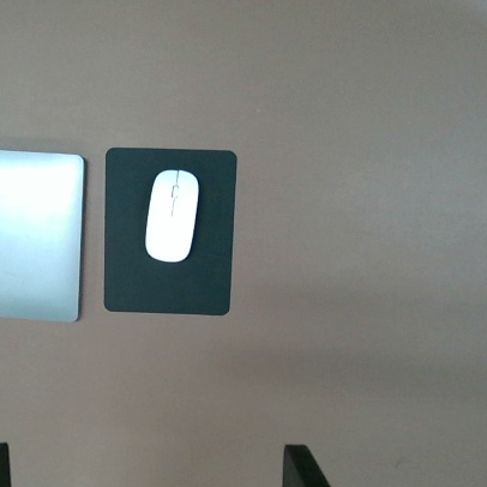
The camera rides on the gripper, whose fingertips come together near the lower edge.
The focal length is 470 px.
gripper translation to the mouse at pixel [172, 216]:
right 0.6 cm, up 12.0 cm, forward 41.8 cm
